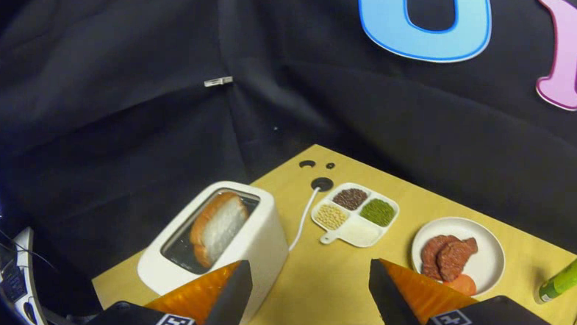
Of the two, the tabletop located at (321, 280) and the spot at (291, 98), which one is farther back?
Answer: spot at (291, 98)
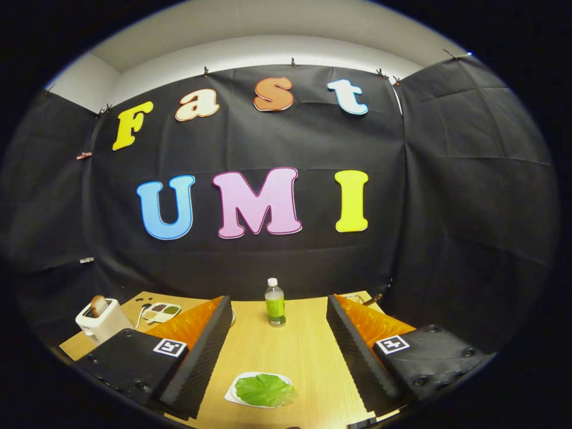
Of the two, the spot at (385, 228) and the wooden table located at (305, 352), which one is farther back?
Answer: spot at (385, 228)
